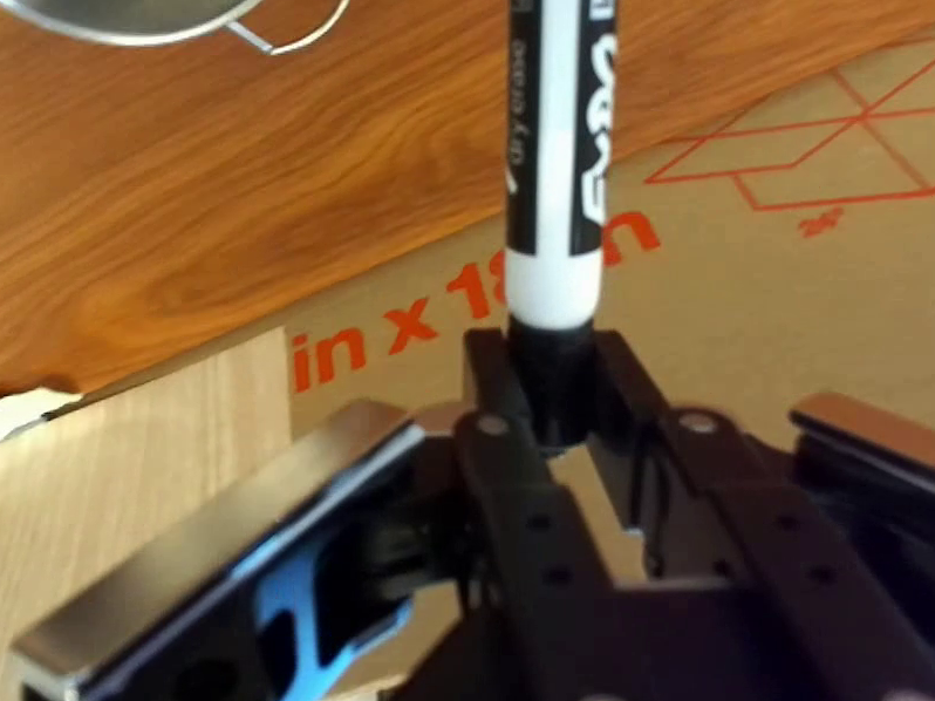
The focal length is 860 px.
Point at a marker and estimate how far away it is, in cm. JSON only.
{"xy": [539, 188], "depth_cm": 14.5}
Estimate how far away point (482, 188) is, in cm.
34.3
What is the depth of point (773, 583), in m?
0.087
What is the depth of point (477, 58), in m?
0.303
